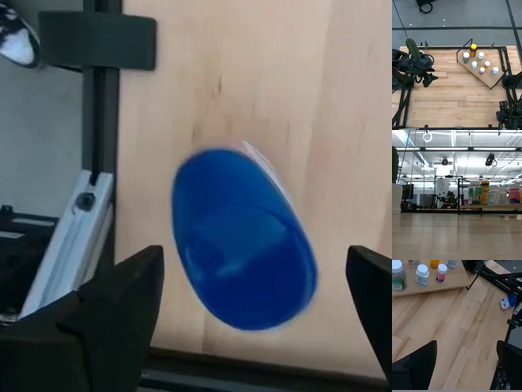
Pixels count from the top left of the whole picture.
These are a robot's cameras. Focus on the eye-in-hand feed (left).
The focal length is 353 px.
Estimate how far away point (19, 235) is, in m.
0.343
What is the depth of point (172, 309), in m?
0.214
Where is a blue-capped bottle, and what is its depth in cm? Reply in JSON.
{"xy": [245, 256], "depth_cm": 10.8}
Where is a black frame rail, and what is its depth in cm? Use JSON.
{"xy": [102, 142], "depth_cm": 19.4}
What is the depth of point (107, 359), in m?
0.067
